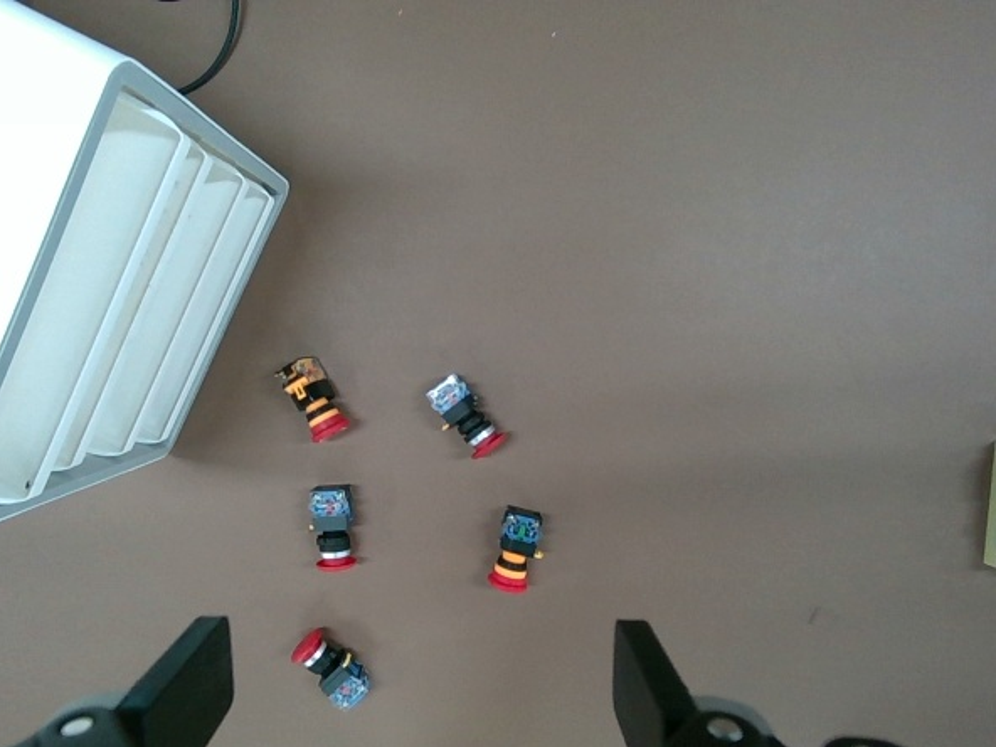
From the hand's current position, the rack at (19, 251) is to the left.
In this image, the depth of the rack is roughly 0.331m.
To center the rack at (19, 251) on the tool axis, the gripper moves 0.217m to the left and 0.129m up.
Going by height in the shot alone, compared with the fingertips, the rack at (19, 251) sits higher.
